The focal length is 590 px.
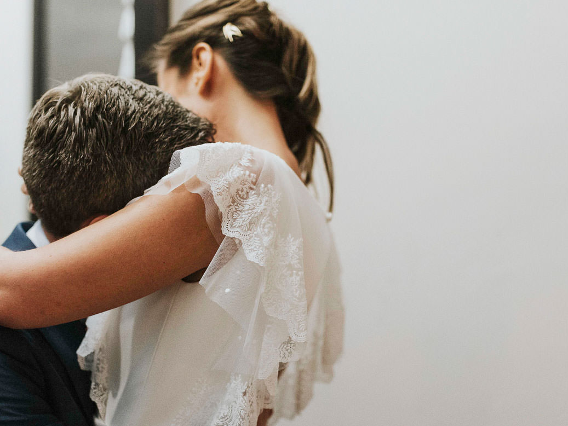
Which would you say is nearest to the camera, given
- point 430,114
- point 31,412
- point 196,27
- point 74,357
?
point 31,412

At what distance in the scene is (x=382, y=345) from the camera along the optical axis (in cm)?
153

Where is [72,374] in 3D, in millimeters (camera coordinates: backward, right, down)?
(-886, -327, 250)

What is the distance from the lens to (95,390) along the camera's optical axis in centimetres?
90

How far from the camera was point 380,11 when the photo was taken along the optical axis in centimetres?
158

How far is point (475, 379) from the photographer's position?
4.63ft

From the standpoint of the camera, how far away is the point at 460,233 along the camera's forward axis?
145cm

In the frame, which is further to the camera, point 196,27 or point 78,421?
point 196,27

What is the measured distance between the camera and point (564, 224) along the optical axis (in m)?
1.34

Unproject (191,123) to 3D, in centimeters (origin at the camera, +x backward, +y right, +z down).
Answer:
(-91, -14, -14)

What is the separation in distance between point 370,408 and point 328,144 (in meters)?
0.72

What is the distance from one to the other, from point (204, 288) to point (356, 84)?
3.11 ft

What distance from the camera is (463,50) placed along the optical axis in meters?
1.47

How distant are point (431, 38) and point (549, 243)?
581mm

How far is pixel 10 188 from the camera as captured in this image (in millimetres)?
1426

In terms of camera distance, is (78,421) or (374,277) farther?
(374,277)

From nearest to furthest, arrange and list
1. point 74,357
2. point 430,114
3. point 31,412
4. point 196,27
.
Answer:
point 31,412, point 74,357, point 196,27, point 430,114

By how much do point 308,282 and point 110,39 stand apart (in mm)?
1077

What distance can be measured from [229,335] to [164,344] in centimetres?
10

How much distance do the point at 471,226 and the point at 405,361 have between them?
38 cm

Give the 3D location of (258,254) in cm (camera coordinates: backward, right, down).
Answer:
(-80, -4, 6)

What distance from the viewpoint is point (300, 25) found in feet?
5.55
